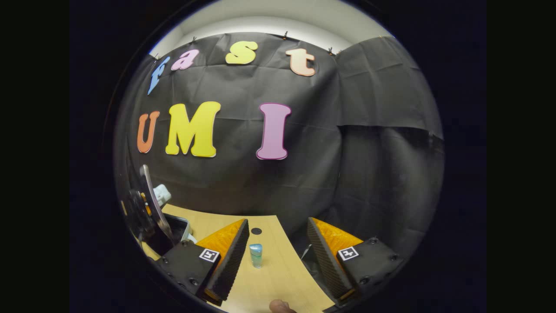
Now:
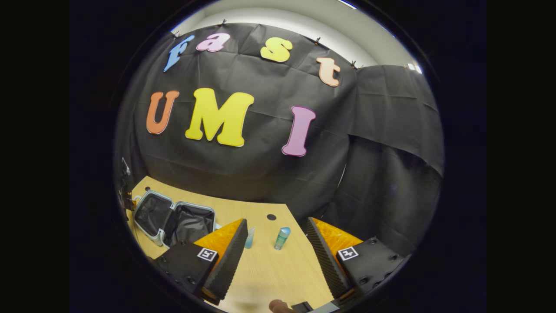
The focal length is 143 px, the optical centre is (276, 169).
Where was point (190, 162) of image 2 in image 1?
[171, 177]
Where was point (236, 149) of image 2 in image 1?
[209, 159]
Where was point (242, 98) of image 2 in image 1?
[209, 107]
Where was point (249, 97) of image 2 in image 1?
[216, 104]
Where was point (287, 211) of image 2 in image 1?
[277, 223]
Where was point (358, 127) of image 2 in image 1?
[347, 114]
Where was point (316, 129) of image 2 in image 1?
[295, 125]
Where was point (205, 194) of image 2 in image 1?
[190, 209]
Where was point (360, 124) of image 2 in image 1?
[349, 110]
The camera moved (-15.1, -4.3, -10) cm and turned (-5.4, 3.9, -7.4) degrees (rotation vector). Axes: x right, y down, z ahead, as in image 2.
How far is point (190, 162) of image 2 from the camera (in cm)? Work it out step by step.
Same point in image 1: (171, 177)
Lens distortion: too large to triangulate
Estimated depth ~ 70.7 cm
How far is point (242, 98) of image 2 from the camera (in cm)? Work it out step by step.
Same point in image 1: (209, 107)
Lens distortion: too large to triangulate
Estimated depth ~ 65.3 cm
